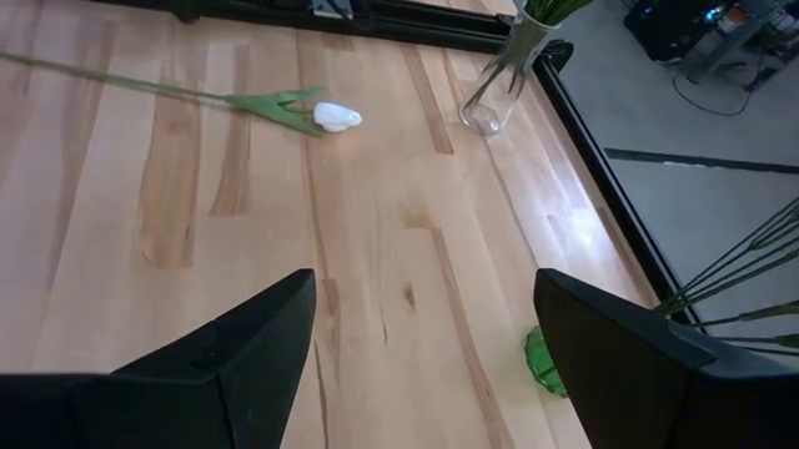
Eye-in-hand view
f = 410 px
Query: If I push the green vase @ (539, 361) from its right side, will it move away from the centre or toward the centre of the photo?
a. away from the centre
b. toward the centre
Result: b
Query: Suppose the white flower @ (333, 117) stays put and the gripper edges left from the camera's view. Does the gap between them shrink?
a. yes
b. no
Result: a
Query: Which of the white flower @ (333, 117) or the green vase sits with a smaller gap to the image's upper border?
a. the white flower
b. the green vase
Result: a
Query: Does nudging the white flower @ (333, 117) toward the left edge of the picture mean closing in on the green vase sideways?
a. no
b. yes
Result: a
